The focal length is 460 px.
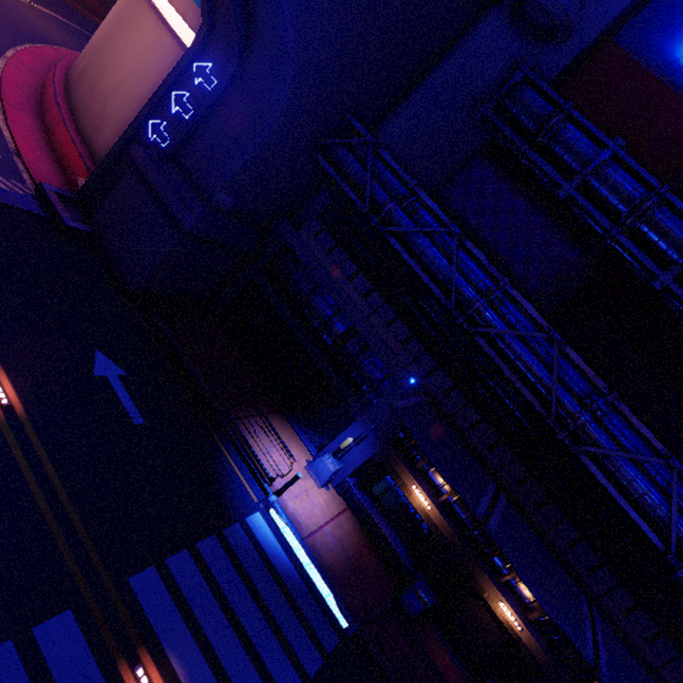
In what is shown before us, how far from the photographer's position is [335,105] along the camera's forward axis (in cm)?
1744

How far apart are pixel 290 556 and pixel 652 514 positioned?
11275 millimetres

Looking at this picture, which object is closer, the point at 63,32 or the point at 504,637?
the point at 504,637

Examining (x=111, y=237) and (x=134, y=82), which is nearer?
(x=111, y=237)

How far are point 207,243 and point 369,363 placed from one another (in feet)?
26.5

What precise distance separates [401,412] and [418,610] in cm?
808

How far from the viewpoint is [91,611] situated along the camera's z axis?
9804mm

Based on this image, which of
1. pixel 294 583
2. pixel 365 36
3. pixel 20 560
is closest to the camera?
pixel 20 560

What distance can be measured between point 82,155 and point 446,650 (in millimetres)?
25016

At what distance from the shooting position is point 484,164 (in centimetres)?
2033

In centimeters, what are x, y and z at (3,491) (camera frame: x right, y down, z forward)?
(-702, 315, 1029)

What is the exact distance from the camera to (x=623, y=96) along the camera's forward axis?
18.6 metres

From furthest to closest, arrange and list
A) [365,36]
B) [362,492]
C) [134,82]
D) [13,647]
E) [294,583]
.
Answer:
[134,82], [362,492], [365,36], [294,583], [13,647]

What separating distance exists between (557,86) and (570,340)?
1319cm

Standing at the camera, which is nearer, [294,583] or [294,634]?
[294,634]

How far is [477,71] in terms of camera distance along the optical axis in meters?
18.6

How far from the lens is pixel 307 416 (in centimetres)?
2053

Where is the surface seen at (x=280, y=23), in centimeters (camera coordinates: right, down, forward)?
(-180, -976, 1428)

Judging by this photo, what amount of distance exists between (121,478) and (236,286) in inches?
430

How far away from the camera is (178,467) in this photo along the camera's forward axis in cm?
1421

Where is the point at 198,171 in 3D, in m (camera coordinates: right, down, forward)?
(-5.31, -6.44, 17.89)

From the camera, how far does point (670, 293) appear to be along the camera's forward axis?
16714mm

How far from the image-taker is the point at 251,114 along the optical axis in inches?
668
